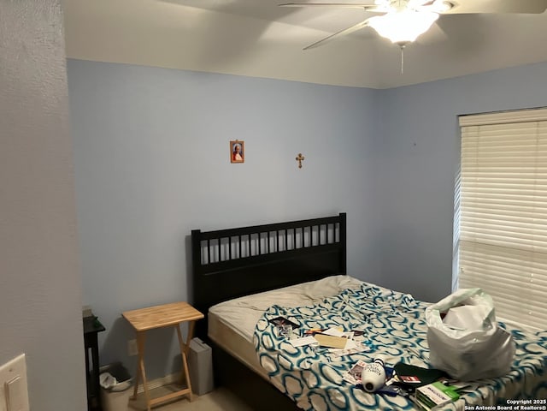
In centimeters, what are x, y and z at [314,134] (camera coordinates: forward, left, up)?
(412, -40, 68)

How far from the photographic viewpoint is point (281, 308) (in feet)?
10.7

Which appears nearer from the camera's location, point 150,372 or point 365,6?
point 365,6

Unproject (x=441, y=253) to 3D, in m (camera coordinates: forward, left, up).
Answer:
(4.10, -1.61, -0.46)

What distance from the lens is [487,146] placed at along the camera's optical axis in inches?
147

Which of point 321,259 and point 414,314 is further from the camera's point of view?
point 321,259

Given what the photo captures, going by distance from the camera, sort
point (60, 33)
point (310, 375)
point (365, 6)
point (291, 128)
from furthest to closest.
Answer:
point (291, 128) > point (310, 375) > point (365, 6) > point (60, 33)

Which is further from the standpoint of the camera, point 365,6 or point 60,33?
point 365,6

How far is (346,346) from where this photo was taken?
2.67 m

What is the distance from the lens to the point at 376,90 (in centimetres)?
453

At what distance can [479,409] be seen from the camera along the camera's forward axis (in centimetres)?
208

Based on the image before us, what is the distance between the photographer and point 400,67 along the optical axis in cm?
400

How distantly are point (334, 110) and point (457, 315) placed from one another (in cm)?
244

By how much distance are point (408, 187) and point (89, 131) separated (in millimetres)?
3026

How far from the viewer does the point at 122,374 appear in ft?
10.3

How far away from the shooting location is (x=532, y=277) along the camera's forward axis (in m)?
3.53

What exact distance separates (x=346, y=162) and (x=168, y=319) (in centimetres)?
238

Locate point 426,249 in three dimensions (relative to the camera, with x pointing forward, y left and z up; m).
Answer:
(4.23, -1.52, -0.44)

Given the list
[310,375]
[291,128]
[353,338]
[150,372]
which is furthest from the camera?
[291,128]

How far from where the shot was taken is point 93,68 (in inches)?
116

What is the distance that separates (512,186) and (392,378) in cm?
220

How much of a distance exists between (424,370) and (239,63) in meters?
2.57

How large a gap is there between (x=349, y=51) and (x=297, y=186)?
4.23 ft
